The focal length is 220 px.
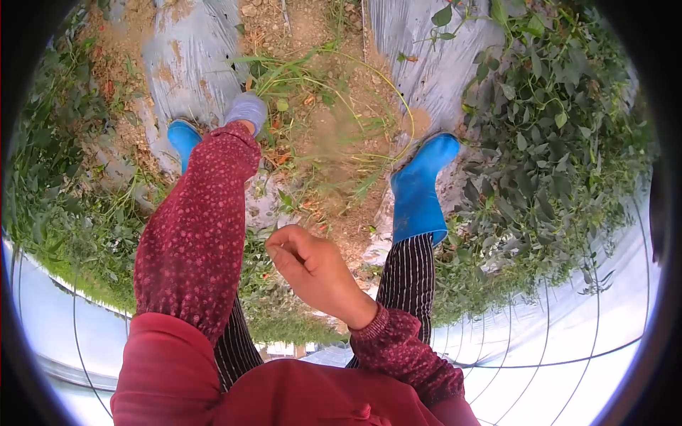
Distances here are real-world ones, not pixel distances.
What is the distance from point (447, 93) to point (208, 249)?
503 millimetres

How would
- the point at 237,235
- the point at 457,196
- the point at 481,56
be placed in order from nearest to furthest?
the point at 237,235, the point at 481,56, the point at 457,196

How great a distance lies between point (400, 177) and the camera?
1.761 feet

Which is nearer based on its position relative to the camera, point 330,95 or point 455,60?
point 455,60

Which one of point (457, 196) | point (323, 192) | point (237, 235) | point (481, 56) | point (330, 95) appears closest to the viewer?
point (237, 235)

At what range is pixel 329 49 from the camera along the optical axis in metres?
0.360

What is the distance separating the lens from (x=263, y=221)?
2.387 ft

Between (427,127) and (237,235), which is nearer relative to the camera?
(237,235)

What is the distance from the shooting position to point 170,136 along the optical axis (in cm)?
36.8

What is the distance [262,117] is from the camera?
0.345 m

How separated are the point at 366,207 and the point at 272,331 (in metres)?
2.056

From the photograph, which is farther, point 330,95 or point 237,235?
point 330,95

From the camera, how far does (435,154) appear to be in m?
0.465

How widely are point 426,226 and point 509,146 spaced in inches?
10.26

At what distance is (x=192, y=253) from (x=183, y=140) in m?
0.402

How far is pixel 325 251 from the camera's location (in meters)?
0.219

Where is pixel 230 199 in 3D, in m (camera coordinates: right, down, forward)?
(-0.117, -0.013, 0.226)

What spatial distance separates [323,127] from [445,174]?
0.368 m

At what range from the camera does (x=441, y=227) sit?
0.412 m

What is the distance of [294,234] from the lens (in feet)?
0.740

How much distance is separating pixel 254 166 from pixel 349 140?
0.281 m

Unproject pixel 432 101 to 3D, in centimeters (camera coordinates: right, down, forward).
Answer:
(21.4, -24.2, 40.1)

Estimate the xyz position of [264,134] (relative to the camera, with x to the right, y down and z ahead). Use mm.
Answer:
(-177, -194, 507)
